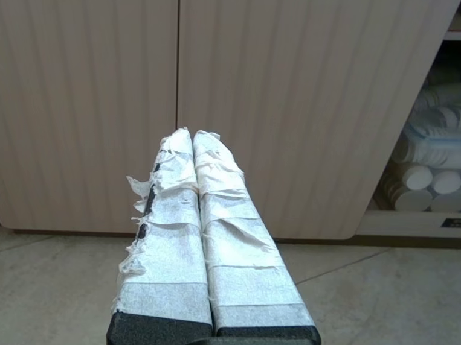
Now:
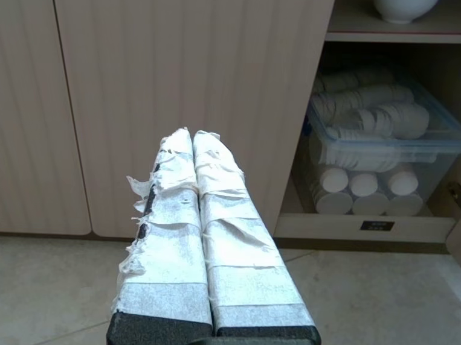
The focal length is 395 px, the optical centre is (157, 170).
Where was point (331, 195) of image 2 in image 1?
[412, 192]
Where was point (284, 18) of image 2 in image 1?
[406, 17]
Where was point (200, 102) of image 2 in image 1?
[306, 101]
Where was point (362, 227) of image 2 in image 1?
[444, 224]
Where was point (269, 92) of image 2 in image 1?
[377, 91]
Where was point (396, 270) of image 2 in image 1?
out of view
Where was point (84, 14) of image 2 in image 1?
[207, 13]
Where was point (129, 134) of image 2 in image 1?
[229, 133]
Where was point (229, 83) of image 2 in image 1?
[339, 82]
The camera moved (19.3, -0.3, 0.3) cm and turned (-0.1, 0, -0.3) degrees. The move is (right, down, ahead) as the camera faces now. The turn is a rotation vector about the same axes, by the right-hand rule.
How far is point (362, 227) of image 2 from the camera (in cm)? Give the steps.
In image 1: (444, 224)
Lens distortion: small
With the camera's turn undone = (444, 224) rotated by (0.1, 0, 0.3) degrees = (444, 225)
Parallax in x = 444 − 362 = 82 px
Pixels from centre = 444 − 157 = 287 px
Depth = (focal length × move right − pixels from centre × move ahead) ÷ parallax = (395 × 19.3 − 287 × 0.3) ÷ 82 = (7623.5 − 86.1) ÷ 82 = 7537.4 ÷ 82 = 91.9 cm
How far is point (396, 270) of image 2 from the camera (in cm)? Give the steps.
In image 1: out of view, so can't triangulate
Depth by eye ≈ 91.9 cm
